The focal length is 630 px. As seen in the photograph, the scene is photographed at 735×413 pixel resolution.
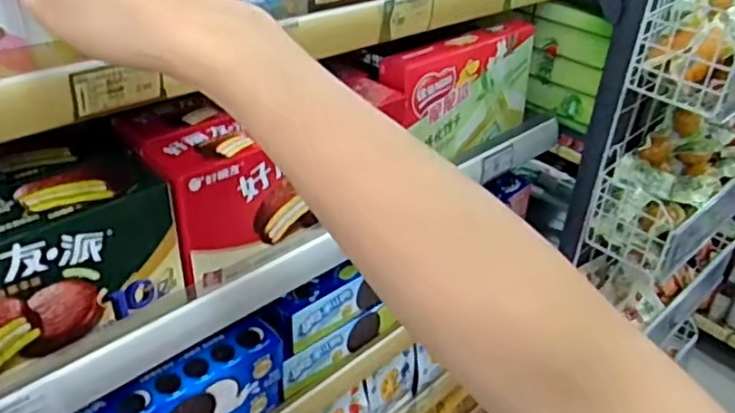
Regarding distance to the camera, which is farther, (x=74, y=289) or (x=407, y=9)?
(x=407, y=9)

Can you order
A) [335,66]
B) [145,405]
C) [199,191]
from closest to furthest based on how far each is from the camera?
[199,191], [145,405], [335,66]

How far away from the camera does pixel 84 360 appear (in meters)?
0.460

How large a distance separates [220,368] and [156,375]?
55 millimetres

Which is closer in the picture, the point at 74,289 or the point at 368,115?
the point at 368,115

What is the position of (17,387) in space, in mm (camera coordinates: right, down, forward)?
(-233, 121, 433)

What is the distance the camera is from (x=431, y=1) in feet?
2.011

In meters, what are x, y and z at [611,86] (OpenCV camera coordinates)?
(0.286, -0.141, 0.727)

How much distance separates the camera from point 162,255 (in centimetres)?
48.0

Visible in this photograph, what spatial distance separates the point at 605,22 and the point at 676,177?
211 millimetres

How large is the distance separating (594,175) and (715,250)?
43.8 centimetres

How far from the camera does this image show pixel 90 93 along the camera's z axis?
1.383 ft

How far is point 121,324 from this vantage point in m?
0.474

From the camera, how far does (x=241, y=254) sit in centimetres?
52.9

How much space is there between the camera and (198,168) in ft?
1.529

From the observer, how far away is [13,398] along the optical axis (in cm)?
42.9

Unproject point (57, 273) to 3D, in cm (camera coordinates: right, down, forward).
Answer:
(-20.3, 4.4, 42.3)

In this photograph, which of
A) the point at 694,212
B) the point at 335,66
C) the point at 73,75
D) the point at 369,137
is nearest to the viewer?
the point at 369,137

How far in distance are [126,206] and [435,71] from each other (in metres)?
0.329

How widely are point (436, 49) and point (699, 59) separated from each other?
255mm

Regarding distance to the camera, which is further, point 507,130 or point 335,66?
point 507,130

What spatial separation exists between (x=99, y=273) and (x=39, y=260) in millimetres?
43

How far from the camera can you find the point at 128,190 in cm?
44.2
